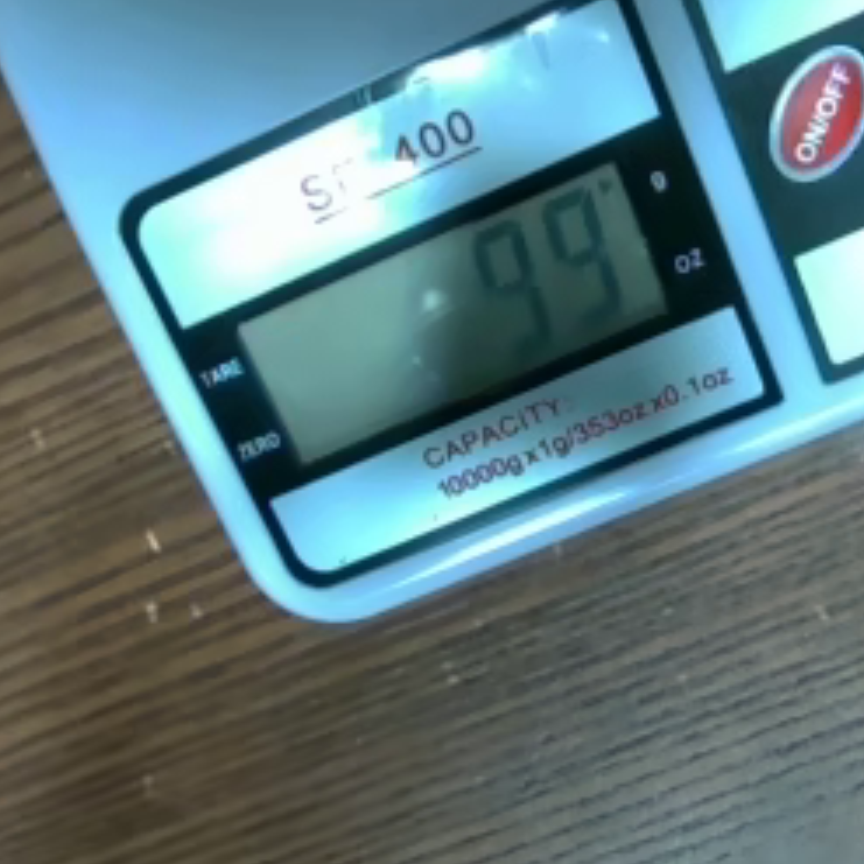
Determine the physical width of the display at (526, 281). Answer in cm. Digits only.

2

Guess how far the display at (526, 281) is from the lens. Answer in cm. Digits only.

14

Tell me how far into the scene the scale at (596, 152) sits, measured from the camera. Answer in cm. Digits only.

14

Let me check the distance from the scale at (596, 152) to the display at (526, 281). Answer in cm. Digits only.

2

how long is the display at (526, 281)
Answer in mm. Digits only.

51

